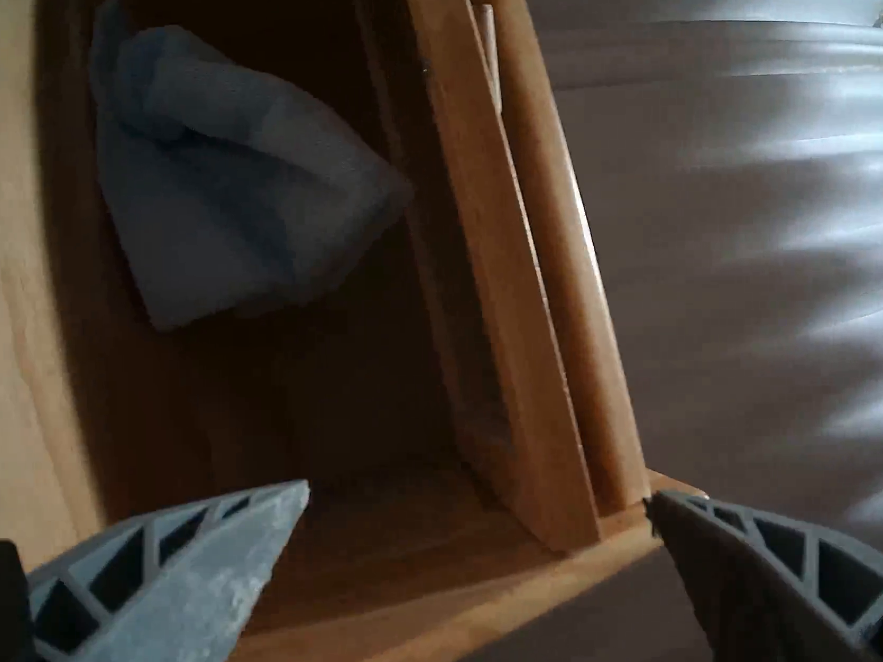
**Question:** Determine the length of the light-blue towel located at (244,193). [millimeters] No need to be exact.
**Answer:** 157 mm

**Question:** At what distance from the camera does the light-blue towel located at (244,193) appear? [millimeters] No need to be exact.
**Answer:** 254 mm

